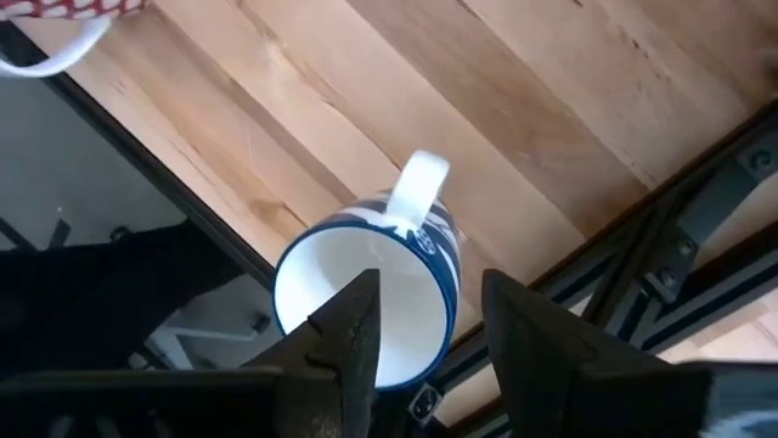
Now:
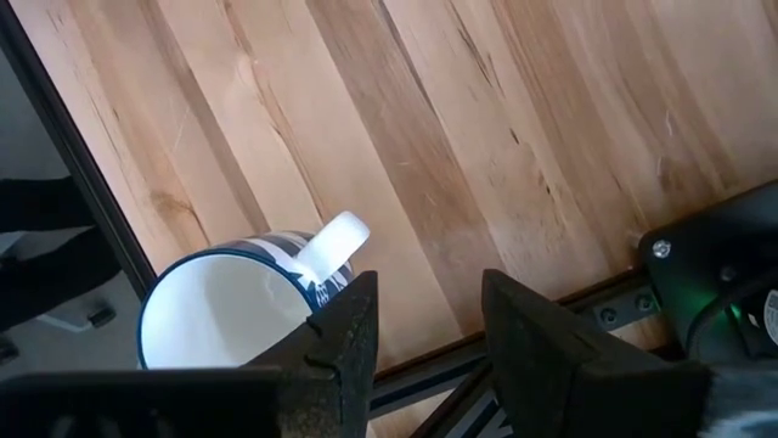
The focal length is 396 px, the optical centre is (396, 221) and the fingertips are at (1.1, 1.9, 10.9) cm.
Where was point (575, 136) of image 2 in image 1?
out of view
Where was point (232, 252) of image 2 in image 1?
[329, 226]
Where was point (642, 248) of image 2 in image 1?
out of view
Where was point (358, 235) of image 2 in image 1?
[437, 170]
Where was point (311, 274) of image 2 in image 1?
[406, 223]
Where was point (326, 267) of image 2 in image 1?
[417, 211]
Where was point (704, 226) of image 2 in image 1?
out of view
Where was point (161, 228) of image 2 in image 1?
[266, 231]
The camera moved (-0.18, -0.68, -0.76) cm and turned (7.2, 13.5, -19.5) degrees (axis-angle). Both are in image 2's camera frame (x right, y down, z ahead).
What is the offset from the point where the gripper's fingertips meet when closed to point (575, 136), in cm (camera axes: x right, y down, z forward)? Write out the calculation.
Match in image 1: out of view, so can't triangulate
Estimated depth ≈ 24.0 cm
Right of the camera = (x - centre x) * depth / focal length = (575 - 396) * 24.0 / 396 = 10.8 cm
Down from the camera = (y - centre y) * depth / focal length = (136 - 221) * 24.0 / 396 = -5.2 cm
From the fingertips = (right, down, depth) - fingertips = (10.8, -5.2, 24.0) - (1.1, 1.9, 10.9) = (9.7, -7.1, 13.1) cm
Between the fingers? no
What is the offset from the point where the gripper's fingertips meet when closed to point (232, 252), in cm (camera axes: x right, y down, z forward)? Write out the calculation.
Match in image 1: (329, 226)
Lens distortion: small
Corrected for the turn = (329, 226) rotated by (-7.2, -13.5, 19.5) degrees = (222, 236)
Disparity in y = 236 - 252 = -16 px
Pixels from centre = 236 - 221 = 15 px
Depth = (focal length * move down - pixels from centre * move ahead) / disparity = (396 * (-0.68) - 15 * (-0.76)) / (-16) = (-269.28 - (-11.4)) / (-16) = -257.88 / (-16) = 16.1 cm
Right of the camera = (x - centre x) * depth / focal length = (232 - 396) * 16.1 / 396 = -6.7 cm
Down from the camera = (y - centre y) * depth / focal length = (252 - 221) * 16.1 / 396 = 1.3 cm
From the fingertips = (right, down, depth) - fingertips = (-6.7, 1.3, 16.1) - (1.1, 1.9, 10.9) = (-7.8, -0.6, 5.2) cm
Between the fingers? no
